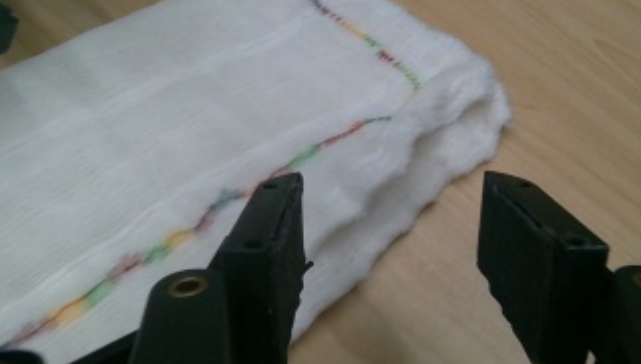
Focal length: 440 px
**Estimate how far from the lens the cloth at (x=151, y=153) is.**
approx. 0.164 meters

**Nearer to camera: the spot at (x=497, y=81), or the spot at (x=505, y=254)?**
the spot at (x=505, y=254)

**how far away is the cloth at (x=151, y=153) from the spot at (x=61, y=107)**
approx. 0.044 meters

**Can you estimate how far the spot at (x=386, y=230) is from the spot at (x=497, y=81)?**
approx. 0.087 meters

